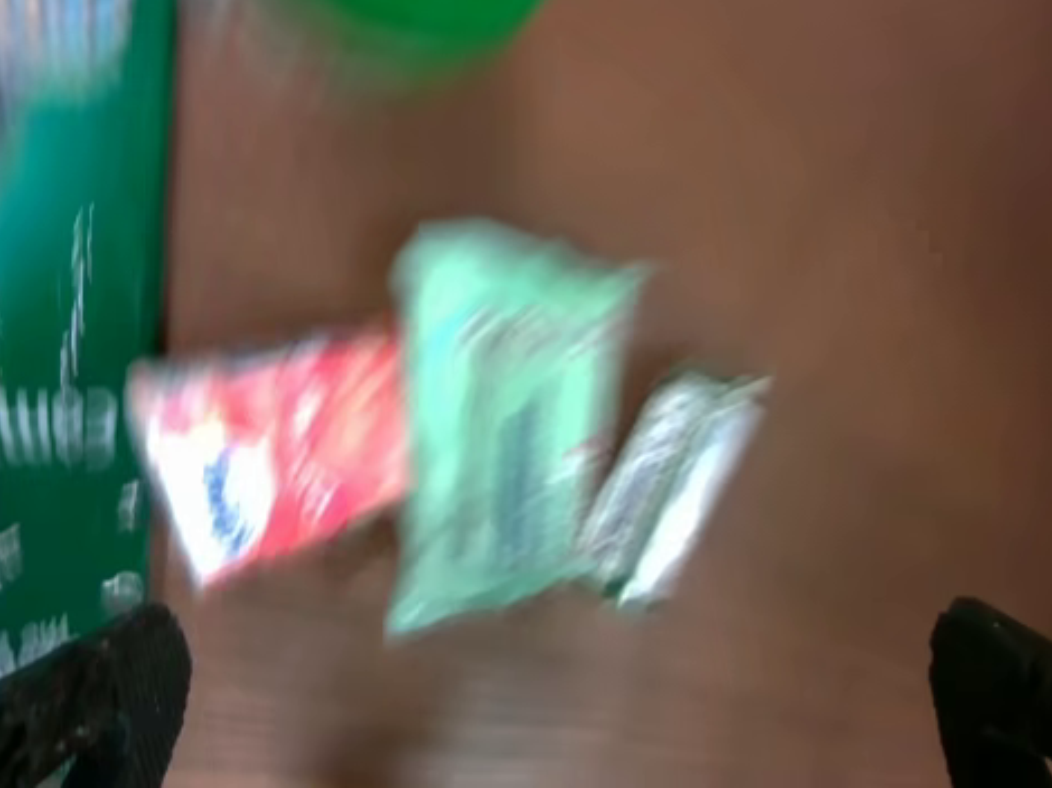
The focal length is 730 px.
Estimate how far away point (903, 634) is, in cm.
48.0
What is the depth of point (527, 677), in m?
0.303
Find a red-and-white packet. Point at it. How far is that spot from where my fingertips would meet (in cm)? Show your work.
Where the fingertips would meet: pixel (558, 643), depth: about 9.5 cm
Red-and-white packet: pixel (271, 430), depth: about 20.2 cm
Forward = object depth - fingertip depth = 20.2 - 9.5 = 10.7 cm
Right of the fingertips: about -8.1 cm
Down from the fingertips: about -2.1 cm
Distance = sqrt(forward^2 + right^2 + down^2) = sqrt(10.7^2 + (-8.1)^2 + (-2.1)^2) = 13.6 cm
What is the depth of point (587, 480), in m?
0.300
